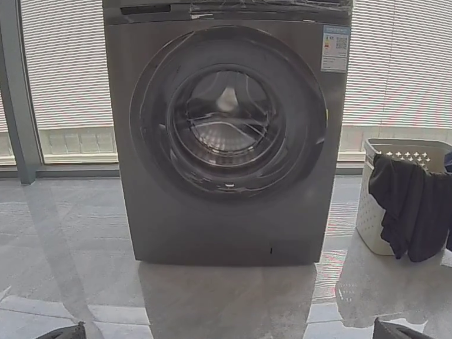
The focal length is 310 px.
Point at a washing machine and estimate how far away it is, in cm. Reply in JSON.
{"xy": [229, 63], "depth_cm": 68.1}
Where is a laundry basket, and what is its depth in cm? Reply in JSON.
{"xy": [429, 155], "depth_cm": 105.8}
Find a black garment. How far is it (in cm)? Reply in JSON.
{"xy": [417, 199], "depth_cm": 81.8}
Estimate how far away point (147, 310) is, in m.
0.794
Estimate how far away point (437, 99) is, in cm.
151.9
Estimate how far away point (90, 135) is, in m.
1.582
